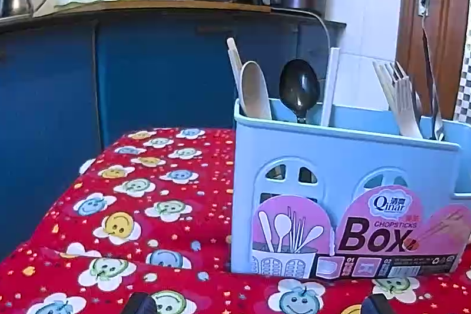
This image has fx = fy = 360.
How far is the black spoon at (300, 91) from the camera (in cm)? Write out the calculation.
Real span ≈ 2.8 cm
Endpoints: (279, 91), (319, 91)
Span in the image = 319 − 279 = 40 px
Distance from the camera = focal length × real span ÷ span in the image = 360 × 2.8 ÷ 40 = 25.2 cm
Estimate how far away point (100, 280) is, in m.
0.23
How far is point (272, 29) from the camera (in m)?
1.11
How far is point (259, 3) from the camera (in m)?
1.17
